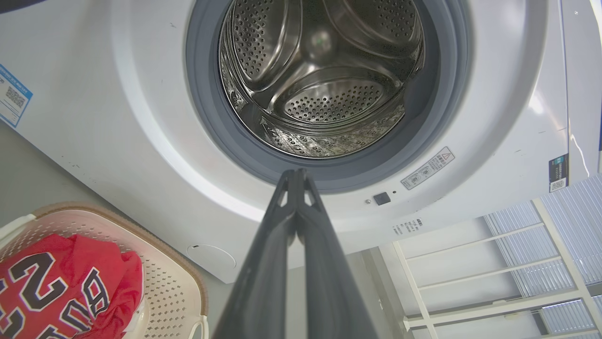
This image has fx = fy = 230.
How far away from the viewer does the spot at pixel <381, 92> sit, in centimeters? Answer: 68.1 cm
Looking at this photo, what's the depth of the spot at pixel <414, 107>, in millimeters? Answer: 329 mm
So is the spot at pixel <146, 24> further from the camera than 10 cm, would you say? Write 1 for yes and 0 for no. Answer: 1
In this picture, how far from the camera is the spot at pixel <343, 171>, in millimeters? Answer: 386 mm
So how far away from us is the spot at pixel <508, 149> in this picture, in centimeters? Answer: 29.3 cm
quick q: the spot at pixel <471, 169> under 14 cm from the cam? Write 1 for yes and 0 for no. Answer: 0
